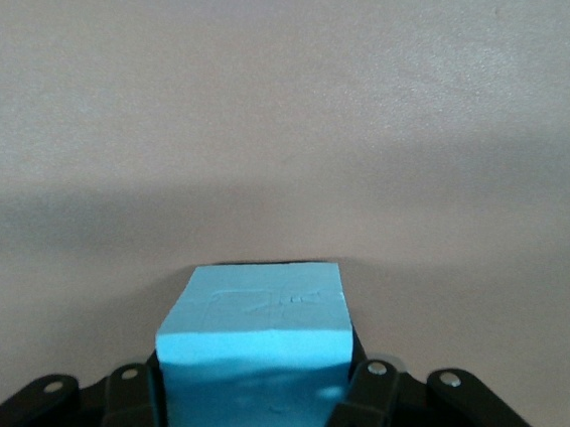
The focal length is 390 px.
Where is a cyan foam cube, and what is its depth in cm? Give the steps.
Pixel: (255, 336)
Endpoints: (156, 344), (351, 344)
Size in pixels = 351 - 156 = 195 px
Actual size ≈ 6.2 cm
Depth = focal length · actual size / size in pixels = 390 · 6.2 / 195 = 12.4 cm
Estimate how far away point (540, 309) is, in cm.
18.7
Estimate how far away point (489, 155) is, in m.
0.179
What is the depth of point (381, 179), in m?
0.178
